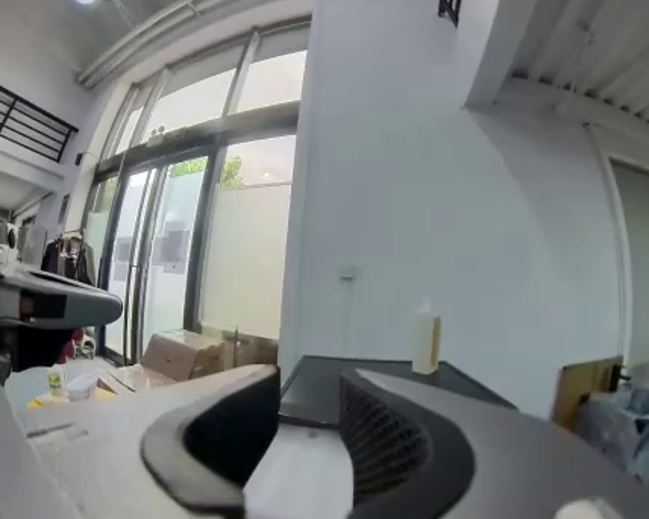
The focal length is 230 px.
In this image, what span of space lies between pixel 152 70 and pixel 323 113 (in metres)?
4.075

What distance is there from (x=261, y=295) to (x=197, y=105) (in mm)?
2540

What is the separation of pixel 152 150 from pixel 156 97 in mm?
1387

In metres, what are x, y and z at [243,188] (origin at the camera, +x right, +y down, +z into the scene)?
(-0.708, -0.620, 1.897)

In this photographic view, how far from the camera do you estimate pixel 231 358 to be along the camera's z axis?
148.6 centimetres

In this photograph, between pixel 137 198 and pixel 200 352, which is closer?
pixel 200 352

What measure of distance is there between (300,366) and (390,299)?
0.630 m

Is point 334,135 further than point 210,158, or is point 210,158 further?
point 210,158

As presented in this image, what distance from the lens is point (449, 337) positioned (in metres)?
1.096

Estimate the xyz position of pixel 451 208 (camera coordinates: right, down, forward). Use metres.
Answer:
(0.712, -0.285, 1.194)

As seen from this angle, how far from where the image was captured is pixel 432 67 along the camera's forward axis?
4.423ft

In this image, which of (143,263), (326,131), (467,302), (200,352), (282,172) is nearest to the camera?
(467,302)

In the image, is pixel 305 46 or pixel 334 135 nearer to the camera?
pixel 334 135

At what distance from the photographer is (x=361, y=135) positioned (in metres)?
1.381

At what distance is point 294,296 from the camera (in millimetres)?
1299

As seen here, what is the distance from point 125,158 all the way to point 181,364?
121.56 inches

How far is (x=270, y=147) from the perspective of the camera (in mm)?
1927

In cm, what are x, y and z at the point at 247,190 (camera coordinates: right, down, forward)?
(-66.0, -60.0, 188.4)

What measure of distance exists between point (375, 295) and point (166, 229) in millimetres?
2157

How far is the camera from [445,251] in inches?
46.07

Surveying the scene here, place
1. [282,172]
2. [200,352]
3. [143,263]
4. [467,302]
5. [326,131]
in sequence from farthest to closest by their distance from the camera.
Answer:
[143,263] → [282,172] → [326,131] → [200,352] → [467,302]

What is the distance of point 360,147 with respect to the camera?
4.495 feet

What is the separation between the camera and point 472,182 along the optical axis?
3.893ft
